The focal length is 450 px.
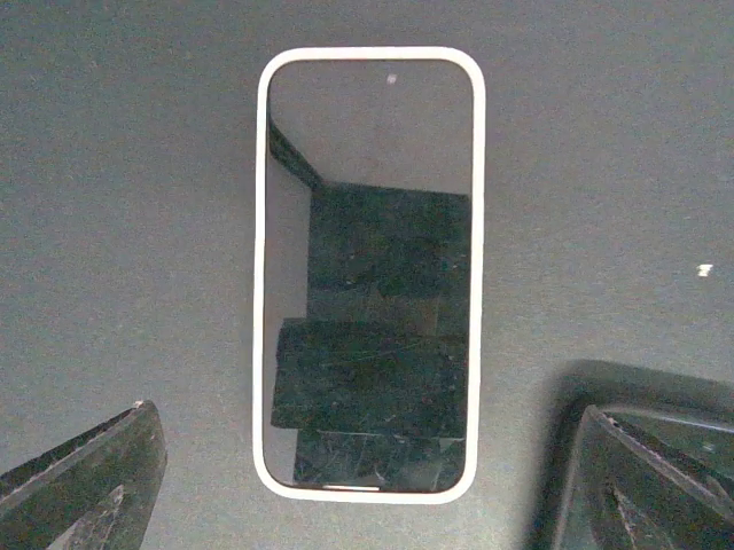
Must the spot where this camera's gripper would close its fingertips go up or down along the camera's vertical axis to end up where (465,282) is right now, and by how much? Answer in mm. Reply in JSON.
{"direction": "up", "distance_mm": 32}

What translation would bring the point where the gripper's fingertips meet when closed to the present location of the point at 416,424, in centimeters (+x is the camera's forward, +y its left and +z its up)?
(6.4, -1.7, -1.9)

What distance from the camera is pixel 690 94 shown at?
0.15 metres

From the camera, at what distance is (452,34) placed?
6.18 inches

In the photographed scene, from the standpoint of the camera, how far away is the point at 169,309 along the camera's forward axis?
0.540ft

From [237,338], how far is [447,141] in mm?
103

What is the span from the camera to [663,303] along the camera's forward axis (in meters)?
0.16

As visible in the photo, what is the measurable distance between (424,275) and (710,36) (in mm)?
127

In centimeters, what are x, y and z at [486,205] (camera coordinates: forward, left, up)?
(15.8, -4.2, 2.6)

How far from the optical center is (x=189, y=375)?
0.17 metres

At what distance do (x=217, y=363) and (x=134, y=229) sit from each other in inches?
2.28

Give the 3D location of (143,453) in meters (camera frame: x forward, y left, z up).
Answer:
(0.087, 0.044, -0.034)

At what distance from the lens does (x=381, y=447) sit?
0.16 meters

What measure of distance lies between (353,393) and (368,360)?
0.51 inches

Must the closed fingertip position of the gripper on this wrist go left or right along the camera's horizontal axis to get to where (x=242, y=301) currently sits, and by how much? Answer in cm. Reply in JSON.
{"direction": "left", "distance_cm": 4.6}

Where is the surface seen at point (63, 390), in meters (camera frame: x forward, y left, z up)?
(0.167, 0.114, -0.042)

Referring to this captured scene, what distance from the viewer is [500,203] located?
0.518ft

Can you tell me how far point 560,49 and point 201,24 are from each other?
0.13m

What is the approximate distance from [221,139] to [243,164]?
0.01 metres

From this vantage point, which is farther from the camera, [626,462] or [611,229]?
[611,229]

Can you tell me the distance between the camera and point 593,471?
0.289 feet

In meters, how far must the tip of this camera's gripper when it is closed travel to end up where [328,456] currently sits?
0.07

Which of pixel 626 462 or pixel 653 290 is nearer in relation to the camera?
pixel 626 462

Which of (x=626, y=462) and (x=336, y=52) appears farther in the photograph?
(x=336, y=52)

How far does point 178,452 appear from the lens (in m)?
0.17
